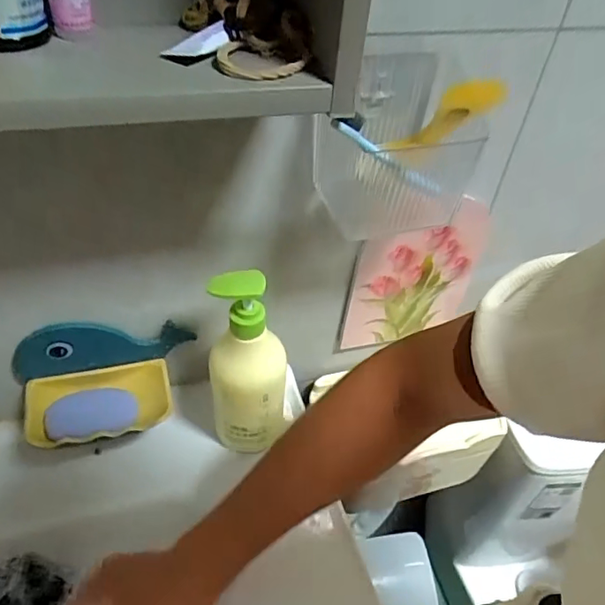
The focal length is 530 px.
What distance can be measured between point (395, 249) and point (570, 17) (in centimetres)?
24.1

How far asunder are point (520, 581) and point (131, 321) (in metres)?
0.789

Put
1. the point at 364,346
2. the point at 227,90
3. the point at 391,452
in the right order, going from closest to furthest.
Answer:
the point at 227,90 → the point at 391,452 → the point at 364,346

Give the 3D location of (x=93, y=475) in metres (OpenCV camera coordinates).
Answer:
(-0.203, 0.168, 0.518)

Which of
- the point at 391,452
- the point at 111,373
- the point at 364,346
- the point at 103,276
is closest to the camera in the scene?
the point at 391,452

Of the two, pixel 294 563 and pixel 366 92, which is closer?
pixel 366 92

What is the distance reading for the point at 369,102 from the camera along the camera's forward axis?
0.423 metres

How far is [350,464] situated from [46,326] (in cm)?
29.2

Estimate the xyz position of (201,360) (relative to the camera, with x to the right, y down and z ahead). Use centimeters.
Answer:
(-10.6, 6.1, 56.2)

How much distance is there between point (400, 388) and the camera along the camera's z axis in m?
0.369

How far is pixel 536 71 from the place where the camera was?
0.462 metres

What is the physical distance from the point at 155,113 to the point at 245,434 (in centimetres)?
34.3

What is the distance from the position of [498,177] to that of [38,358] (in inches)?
18.67

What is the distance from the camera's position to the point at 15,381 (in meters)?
0.508

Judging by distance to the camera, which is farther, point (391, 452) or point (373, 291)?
point (373, 291)

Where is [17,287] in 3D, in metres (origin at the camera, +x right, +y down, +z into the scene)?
(-0.236, -0.012, 0.441)

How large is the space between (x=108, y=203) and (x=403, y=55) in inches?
10.04

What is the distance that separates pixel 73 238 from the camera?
1.420 feet

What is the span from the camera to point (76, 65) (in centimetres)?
30.0

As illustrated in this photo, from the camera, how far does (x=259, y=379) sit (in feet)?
1.541

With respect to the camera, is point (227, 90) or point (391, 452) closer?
point (227, 90)

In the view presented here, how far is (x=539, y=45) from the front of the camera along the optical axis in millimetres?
443

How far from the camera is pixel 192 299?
510 millimetres
